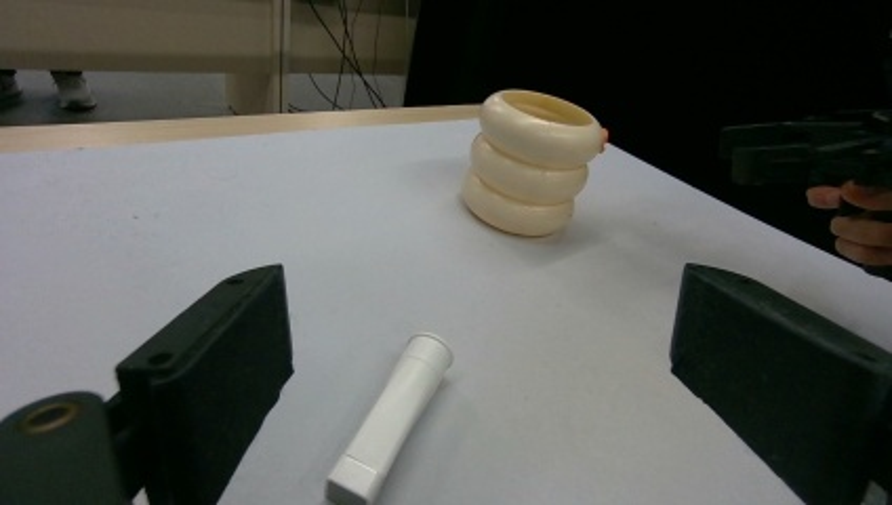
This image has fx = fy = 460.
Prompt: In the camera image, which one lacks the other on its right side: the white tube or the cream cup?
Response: the cream cup

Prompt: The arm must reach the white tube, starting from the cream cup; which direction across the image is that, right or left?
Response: left

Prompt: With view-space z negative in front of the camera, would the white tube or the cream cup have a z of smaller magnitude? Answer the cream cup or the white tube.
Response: the white tube

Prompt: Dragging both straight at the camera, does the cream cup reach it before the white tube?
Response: no

